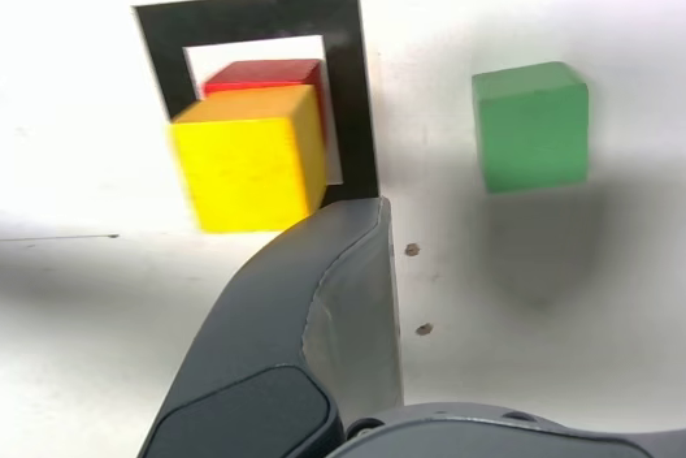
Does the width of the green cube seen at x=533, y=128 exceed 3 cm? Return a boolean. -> True
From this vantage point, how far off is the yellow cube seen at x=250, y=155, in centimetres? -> 16.3 cm.
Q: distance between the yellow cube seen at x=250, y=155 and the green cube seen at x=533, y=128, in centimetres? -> 10.7 cm.
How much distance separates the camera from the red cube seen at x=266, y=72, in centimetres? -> 20.5 cm.
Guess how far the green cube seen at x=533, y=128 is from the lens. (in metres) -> 0.195 m.
